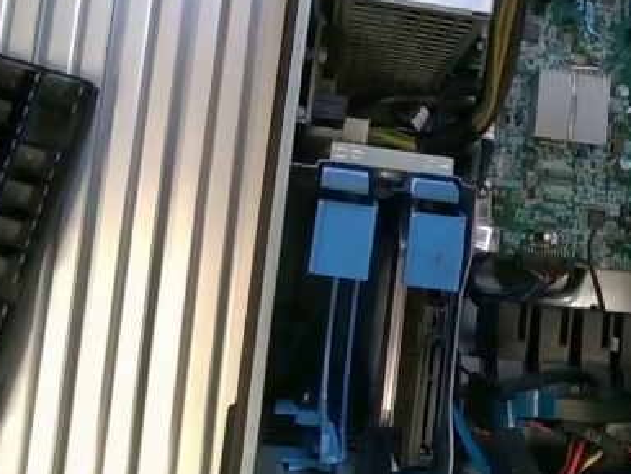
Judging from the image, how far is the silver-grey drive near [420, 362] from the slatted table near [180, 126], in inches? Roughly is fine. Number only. 9
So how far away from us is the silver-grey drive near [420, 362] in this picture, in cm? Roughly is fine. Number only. 23
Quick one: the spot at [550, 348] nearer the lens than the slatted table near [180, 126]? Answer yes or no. yes
